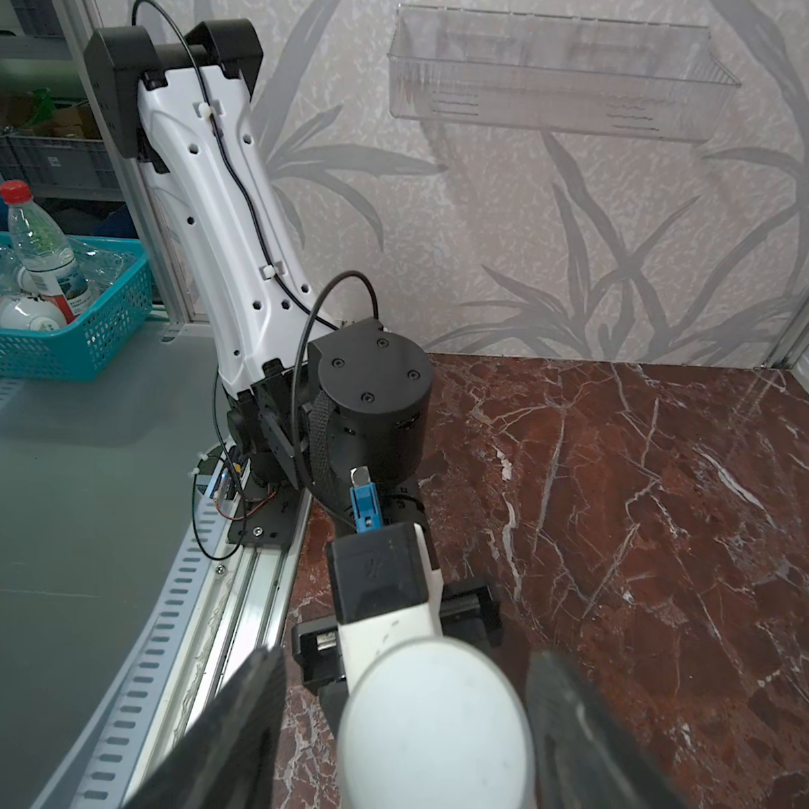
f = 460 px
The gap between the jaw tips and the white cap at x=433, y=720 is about 1 centimeter.
